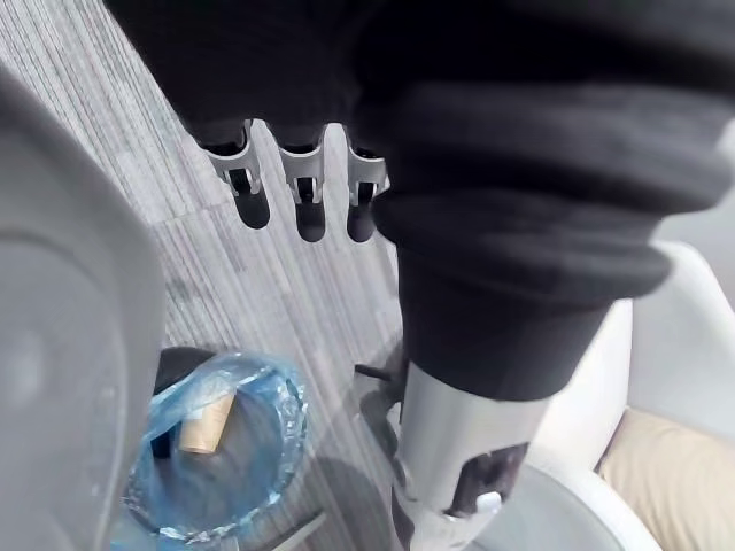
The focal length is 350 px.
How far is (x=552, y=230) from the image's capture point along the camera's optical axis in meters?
0.052

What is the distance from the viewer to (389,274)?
2.831 feet

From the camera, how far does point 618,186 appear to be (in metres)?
0.045

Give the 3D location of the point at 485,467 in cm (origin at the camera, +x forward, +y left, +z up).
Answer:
(8.3, -2.6, -4.4)

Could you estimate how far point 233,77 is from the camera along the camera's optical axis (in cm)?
6.0

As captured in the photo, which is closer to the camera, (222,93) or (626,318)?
(222,93)

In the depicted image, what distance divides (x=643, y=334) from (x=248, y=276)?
100.5cm

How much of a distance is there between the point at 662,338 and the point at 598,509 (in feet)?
2.103

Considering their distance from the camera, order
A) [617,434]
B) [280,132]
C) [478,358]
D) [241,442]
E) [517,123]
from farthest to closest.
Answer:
[617,434] → [241,442] → [280,132] → [478,358] → [517,123]

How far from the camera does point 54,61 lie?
1.484 feet

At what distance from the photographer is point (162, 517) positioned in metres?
0.372

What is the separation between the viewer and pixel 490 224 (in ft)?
0.176

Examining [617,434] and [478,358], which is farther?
[617,434]

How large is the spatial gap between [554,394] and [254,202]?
0.494ft

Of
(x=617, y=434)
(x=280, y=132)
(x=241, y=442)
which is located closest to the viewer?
(x=280, y=132)

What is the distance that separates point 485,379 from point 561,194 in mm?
38

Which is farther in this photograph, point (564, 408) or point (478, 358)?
point (564, 408)

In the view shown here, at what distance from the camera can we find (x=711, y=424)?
76.0 cm

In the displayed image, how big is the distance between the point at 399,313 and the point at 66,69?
0.740 meters

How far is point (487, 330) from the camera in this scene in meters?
0.063

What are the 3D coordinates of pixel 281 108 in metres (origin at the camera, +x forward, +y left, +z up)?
(0.066, 0.018, 0.034)

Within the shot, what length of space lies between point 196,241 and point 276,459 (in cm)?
37.0

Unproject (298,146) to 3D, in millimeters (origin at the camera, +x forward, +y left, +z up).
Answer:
(122, 27, 49)
